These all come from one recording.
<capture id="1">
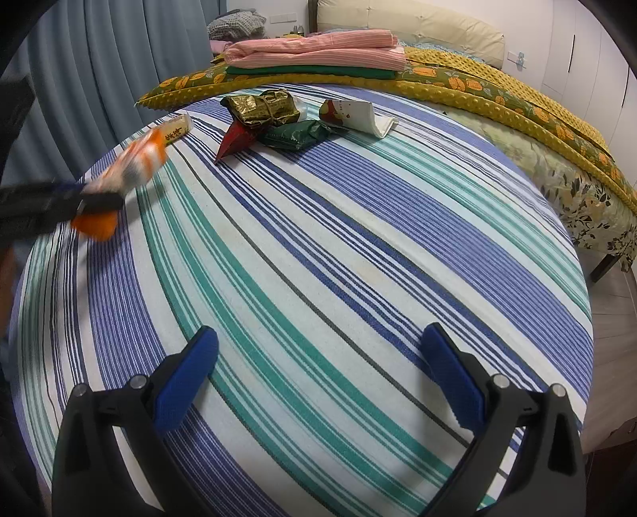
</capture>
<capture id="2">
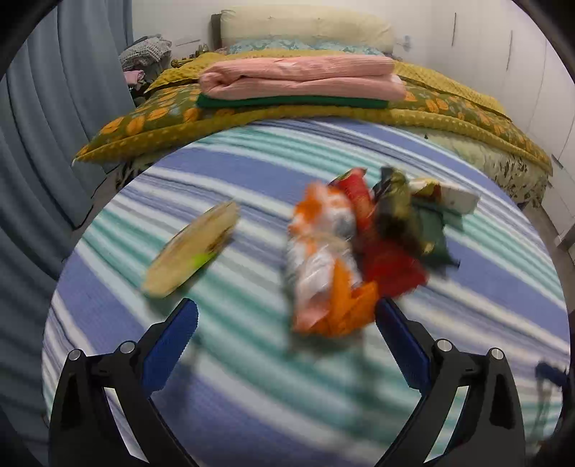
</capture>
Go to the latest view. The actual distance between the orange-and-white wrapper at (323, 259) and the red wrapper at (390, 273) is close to 4.6 centimeters.
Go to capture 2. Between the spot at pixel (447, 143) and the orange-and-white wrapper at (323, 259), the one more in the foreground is the orange-and-white wrapper at (323, 259).
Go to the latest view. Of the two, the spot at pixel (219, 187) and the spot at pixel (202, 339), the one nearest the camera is the spot at pixel (202, 339).
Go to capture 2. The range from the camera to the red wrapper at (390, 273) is 12.8 centimeters.
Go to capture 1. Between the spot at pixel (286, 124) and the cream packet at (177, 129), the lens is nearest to the spot at pixel (286, 124).
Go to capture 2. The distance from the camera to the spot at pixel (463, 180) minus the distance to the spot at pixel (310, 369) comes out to 11.8 centimeters.
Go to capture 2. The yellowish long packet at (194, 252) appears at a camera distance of 14.1 centimeters.
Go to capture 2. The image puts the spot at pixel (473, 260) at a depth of 15.5 centimeters.
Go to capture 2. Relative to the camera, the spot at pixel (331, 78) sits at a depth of 26.2 centimeters.
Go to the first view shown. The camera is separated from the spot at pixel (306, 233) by 15.0 centimeters.
